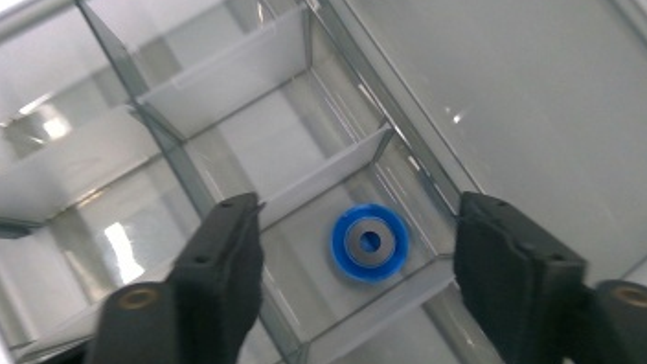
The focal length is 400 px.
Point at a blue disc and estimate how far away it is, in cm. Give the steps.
Location: (370, 243)
Opposite edges: (370, 204), (370, 282)
Size in pixels = 282 - 204 = 78 px
Real size ≈ 2.9 cm
Distance = focal length × real size / size in pixels = 400 × 2.9 / 78 = 14.9 cm
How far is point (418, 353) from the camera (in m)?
0.151
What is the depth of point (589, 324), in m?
0.064
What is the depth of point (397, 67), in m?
0.161
